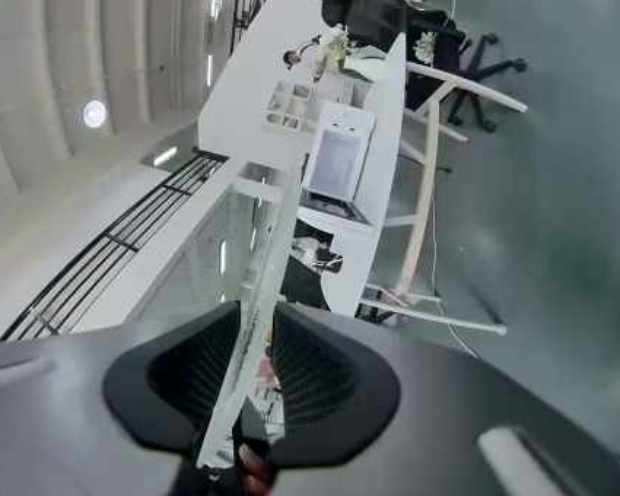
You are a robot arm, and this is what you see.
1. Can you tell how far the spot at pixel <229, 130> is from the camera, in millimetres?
3738 mm
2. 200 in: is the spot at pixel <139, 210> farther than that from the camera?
No
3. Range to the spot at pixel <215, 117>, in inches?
141.2 in
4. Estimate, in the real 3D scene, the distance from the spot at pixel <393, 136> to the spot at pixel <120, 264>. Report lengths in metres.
3.475 m
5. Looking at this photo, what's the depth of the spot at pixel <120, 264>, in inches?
96.2 in
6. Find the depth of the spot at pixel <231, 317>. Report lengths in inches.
3.9 in
